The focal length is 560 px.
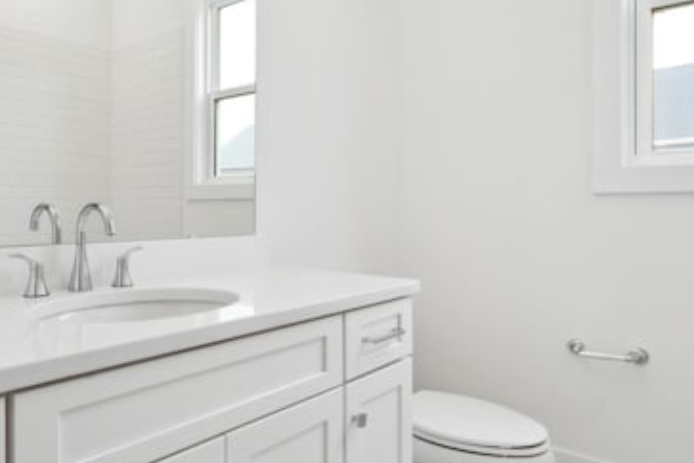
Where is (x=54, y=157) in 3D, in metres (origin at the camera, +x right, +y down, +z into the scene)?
(-0.67, -0.17, 1.18)

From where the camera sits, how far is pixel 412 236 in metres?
2.35

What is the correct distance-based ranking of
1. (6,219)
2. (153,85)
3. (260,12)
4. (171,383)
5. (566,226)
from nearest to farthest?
(171,383) → (6,219) → (153,85) → (260,12) → (566,226)

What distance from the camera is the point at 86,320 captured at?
109cm

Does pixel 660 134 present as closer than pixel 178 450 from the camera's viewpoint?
No

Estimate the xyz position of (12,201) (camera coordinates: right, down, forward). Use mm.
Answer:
(-716, -63, 1102)

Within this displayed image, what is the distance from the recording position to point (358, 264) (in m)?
2.12

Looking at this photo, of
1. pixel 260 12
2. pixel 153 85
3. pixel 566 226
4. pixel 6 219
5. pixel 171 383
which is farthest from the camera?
pixel 566 226

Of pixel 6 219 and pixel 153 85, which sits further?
pixel 153 85

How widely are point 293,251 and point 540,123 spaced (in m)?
0.99

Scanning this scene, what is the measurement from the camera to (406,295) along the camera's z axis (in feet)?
4.54

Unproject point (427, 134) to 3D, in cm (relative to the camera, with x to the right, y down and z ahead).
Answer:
(31, -39, 230)

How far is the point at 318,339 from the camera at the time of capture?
43.5 inches

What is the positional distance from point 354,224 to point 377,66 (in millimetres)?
650

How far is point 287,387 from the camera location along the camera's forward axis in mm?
1021

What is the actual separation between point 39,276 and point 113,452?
0.51 m

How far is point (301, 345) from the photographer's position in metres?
1.06

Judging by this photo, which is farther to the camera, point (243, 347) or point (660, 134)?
point (660, 134)

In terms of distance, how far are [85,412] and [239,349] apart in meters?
0.28

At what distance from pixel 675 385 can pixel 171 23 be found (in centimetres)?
184

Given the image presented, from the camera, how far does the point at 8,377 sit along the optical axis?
0.58m

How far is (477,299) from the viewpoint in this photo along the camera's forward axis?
2.21 m

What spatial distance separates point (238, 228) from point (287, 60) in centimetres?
59
